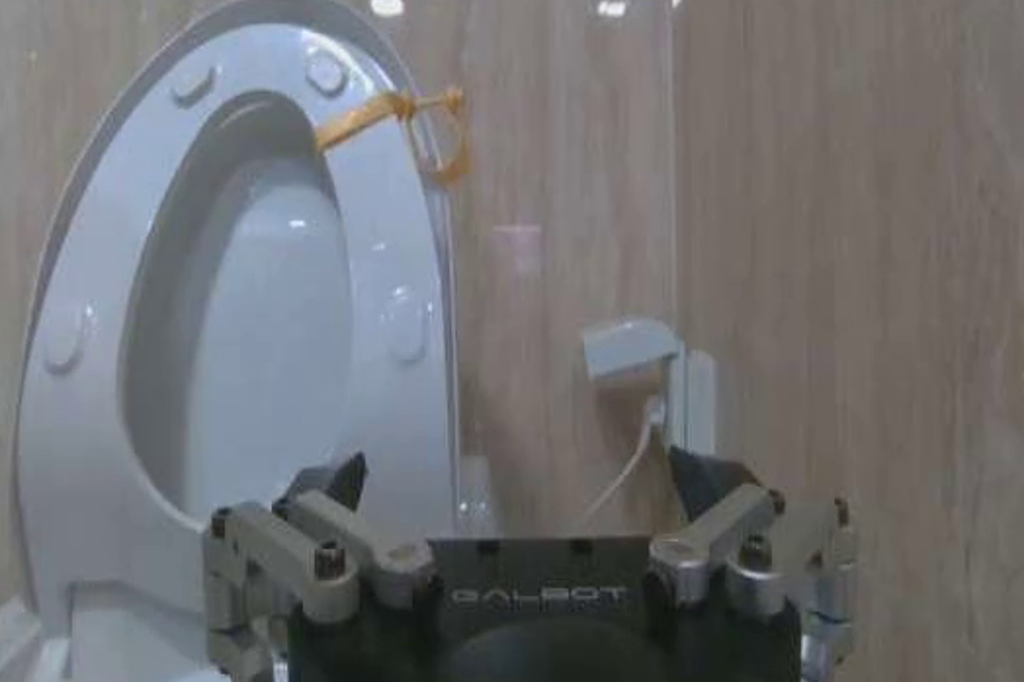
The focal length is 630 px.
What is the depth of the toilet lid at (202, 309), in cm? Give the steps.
Real span ≈ 36.5 cm
Opposite edges: (32, 318), (450, 298)
Span in the image = √((450 - 32)² + (318 - 298)²) = 418 px
Distance from the camera = focal length × real span / span in the image = 630 × 36.5 / 418 = 55.0 cm
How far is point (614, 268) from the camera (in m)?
0.87
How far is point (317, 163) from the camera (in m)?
0.60
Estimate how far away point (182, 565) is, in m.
0.53
